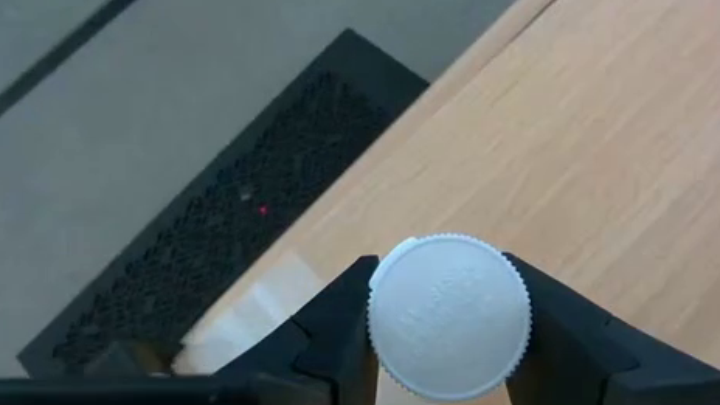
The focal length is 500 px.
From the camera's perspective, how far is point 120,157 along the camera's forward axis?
4.444ft

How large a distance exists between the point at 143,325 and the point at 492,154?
1.844 feet

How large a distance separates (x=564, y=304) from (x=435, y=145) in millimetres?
93

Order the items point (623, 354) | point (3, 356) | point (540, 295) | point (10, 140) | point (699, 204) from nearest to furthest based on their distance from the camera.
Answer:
point (623, 354) < point (540, 295) < point (699, 204) < point (3, 356) < point (10, 140)

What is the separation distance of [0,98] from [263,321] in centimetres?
172.6

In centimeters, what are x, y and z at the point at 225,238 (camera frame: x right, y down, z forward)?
(-16.3, 4.3, 62.5)

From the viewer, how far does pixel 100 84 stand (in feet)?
4.76

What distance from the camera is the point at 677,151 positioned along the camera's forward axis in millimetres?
149

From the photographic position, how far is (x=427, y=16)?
1.32 meters

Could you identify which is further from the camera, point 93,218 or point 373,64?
point 93,218

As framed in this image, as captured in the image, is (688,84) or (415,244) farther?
(688,84)

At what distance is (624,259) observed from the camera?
141mm

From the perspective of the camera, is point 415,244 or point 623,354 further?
point 415,244

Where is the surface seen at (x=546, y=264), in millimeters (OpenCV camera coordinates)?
(55, 18, 144)

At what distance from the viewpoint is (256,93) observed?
52.69 inches

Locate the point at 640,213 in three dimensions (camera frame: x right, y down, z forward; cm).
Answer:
(8.3, 0.3, 14.4)

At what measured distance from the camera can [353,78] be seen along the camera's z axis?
2.183 feet

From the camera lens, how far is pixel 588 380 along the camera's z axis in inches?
2.41

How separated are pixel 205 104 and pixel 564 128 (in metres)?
1.31

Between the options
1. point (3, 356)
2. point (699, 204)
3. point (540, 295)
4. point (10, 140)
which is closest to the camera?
point (540, 295)

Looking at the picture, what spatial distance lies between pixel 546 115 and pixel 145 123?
4.545ft

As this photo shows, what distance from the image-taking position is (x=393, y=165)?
0.536 ft

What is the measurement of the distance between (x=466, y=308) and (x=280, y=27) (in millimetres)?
1431
